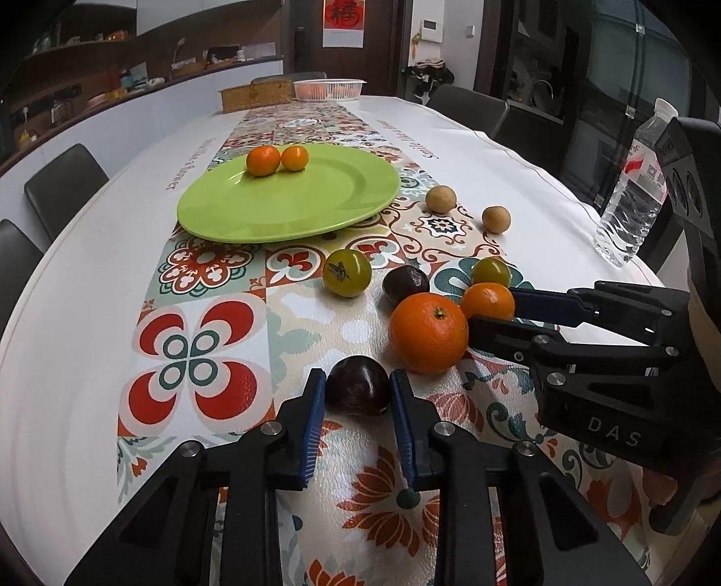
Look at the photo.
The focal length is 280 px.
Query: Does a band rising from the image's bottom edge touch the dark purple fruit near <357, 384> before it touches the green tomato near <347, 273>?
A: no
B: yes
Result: B: yes
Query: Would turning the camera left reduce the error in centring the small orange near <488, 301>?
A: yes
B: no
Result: B: no
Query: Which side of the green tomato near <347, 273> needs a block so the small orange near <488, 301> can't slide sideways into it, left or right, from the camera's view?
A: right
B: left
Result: A: right
